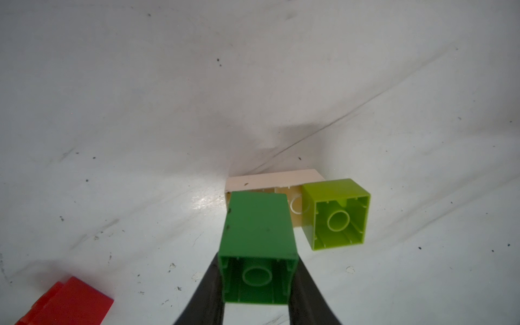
To open up space between the gripper and the lime green brick at pixel 334,201, which way should the gripper move sideways?
left

The cream lego brick at pixel 284,182 right of hand? True or false?
true

Is it true that advancing the gripper 8 cm would make its fingertips overshoot the cream lego brick at pixel 284,182? True or false?
true

The gripper should steer clear of the lime green brick at pixel 334,201. Does that mean moving down or up in the image?
down

